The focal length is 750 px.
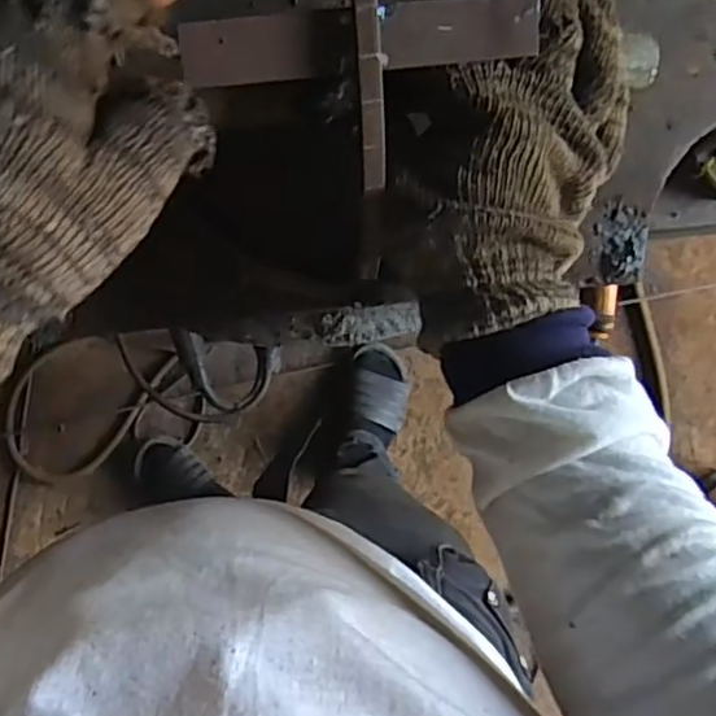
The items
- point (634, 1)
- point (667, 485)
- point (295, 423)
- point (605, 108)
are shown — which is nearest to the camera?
point (667, 485)

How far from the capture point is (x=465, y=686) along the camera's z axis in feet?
0.936

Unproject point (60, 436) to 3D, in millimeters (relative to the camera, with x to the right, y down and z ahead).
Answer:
(-497, 130, 1226)

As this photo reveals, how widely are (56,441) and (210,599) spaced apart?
106.8 centimetres

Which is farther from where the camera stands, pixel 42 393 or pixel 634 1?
pixel 42 393

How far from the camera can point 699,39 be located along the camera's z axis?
428 millimetres

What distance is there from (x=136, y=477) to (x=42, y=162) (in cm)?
105.0

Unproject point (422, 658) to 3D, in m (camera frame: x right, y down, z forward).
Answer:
(0.023, 0.110, 0.283)

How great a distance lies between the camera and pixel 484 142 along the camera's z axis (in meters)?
0.313

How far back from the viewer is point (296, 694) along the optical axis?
0.239 meters

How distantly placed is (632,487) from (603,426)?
25 millimetres

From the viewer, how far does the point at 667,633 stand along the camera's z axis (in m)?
0.282

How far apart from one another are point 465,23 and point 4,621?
295 mm

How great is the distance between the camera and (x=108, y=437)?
1.240 metres

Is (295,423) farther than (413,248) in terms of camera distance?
Yes

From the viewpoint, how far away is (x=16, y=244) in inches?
9.00

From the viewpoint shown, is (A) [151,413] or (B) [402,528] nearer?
(B) [402,528]

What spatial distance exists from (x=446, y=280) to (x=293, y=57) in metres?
0.115

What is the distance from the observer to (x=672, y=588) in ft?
0.946

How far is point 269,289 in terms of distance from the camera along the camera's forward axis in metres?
0.406

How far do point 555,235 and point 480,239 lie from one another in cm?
3.2

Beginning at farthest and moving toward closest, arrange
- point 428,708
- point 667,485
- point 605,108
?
1. point 605,108
2. point 667,485
3. point 428,708

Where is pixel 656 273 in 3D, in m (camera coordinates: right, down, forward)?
(0.507, -0.147, 1.310)
